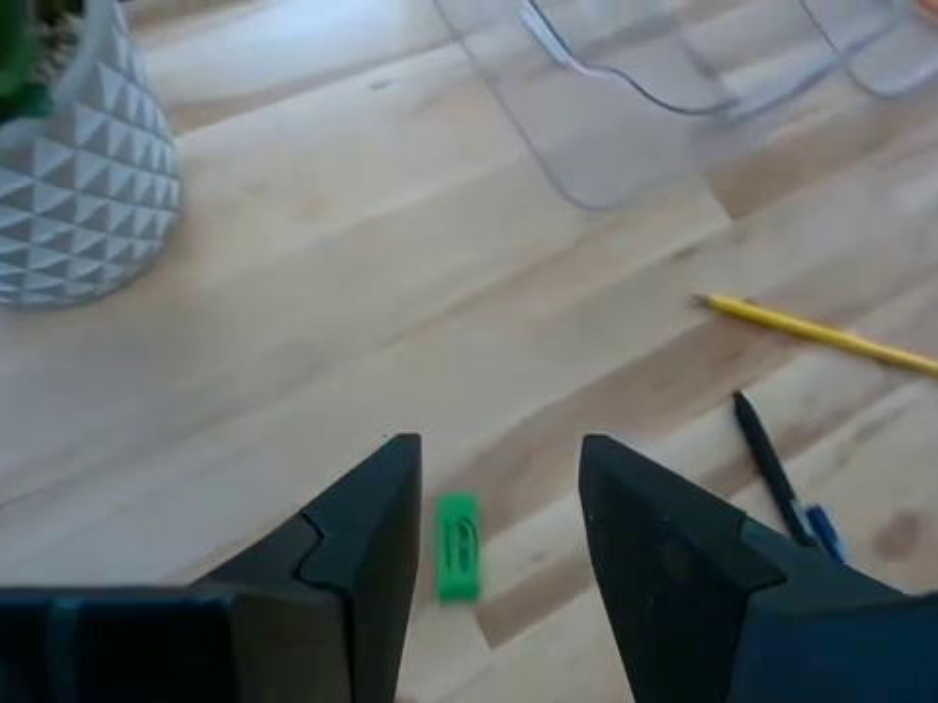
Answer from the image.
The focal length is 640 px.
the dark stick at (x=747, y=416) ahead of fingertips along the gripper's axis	21.2 centimetres
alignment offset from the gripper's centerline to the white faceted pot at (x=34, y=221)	left 16.5 centimetres and up 2.3 centimetres
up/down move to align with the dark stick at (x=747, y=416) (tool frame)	down 9.1 centimetres
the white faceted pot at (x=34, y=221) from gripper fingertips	21.6 centimetres
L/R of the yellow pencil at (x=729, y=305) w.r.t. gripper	right
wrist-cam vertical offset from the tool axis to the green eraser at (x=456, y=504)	down 11.5 centimetres
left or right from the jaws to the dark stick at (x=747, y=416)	right
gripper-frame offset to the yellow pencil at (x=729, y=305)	right 14.5 centimetres, down 3.9 centimetres and forward 25.0 centimetres
